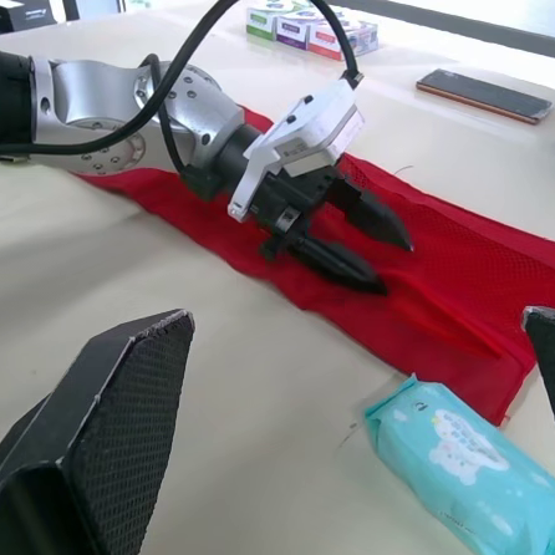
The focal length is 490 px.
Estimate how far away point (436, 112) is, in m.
0.54
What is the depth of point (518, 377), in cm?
26.2
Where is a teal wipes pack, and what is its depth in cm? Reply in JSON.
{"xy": [488, 492], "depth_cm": 20.0}
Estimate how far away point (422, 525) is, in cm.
21.2
